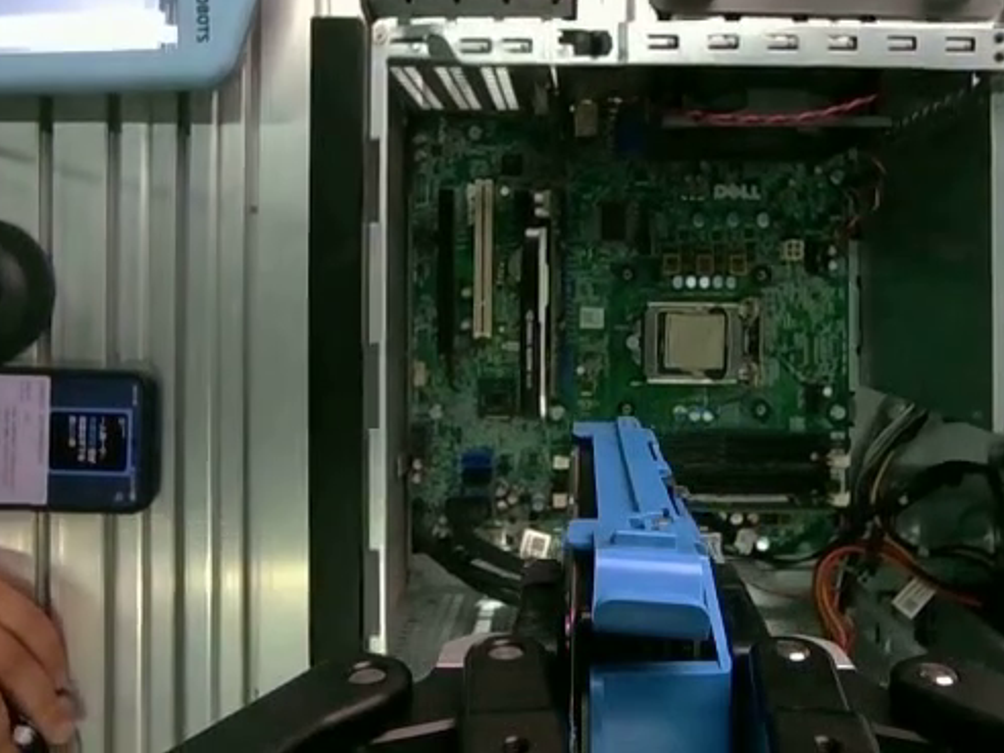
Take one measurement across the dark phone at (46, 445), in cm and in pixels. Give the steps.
Physical span ≈ 7.7 cm
Edge pixels: (46, 370), (46, 509)
Apparent span = 509 - 370 = 139 px
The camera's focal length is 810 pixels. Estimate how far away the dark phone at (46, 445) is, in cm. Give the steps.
Distance = focal length · physical span / apparent span = 810 · 7.7 / 139 = 44.9 cm
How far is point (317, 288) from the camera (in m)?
0.29
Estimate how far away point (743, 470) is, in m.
0.44
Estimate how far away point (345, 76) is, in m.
0.29
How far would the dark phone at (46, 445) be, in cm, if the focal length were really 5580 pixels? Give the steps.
Distance = focal length · physical span / apparent span = 5580 · 7.7 / 139 = 309.1 cm
